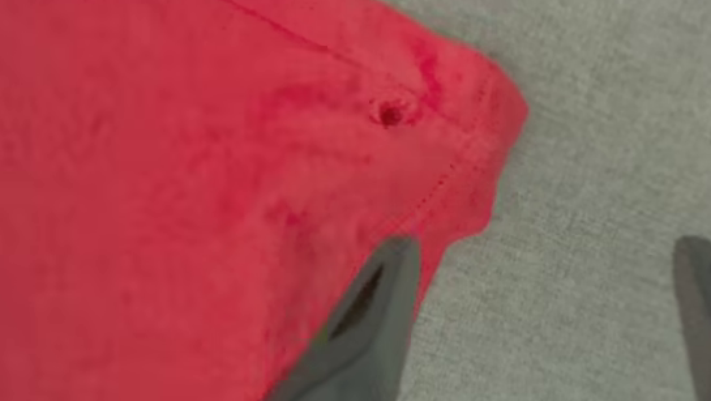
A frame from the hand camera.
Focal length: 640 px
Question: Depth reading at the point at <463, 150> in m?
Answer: ~0.168 meters

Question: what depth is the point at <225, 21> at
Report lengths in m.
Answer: ~0.179 meters

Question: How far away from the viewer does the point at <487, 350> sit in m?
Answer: ~0.183 meters

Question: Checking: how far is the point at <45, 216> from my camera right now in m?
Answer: ~0.192 meters

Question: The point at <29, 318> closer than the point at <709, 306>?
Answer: no

